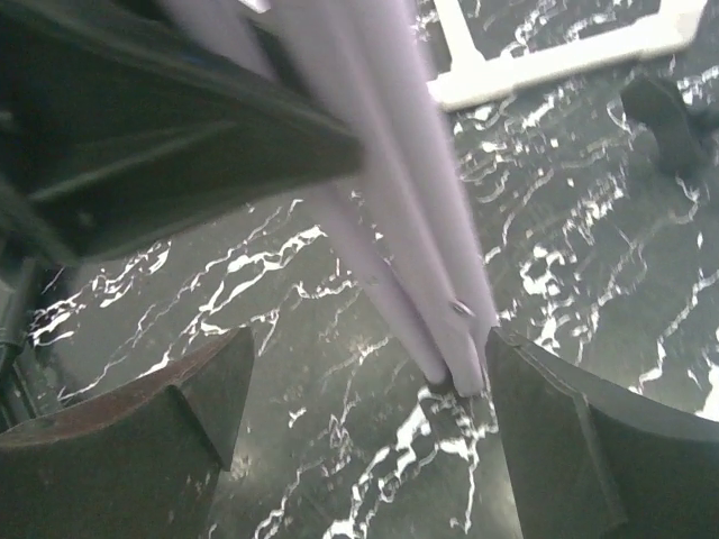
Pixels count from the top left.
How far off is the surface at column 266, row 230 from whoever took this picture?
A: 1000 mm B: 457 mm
B
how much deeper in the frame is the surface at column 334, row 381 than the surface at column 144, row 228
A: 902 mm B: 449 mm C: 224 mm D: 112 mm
C
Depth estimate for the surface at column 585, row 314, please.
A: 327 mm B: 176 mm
A
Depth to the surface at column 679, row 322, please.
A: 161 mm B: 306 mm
B
